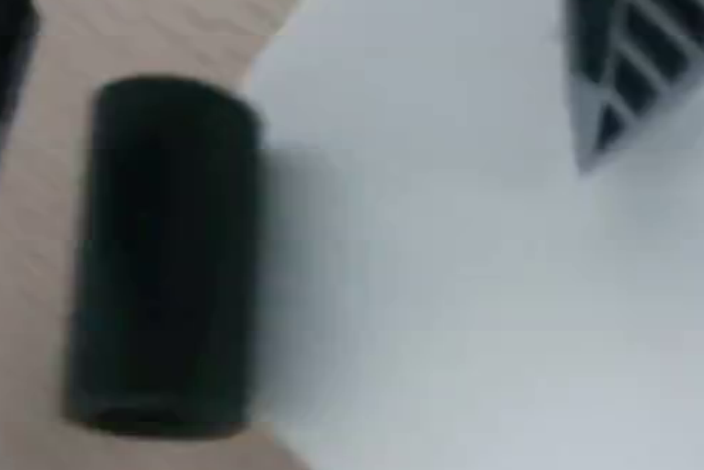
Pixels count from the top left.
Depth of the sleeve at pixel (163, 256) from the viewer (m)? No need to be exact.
Approx. 0.10 m.

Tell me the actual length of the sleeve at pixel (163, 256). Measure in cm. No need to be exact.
Approx. 6 cm.

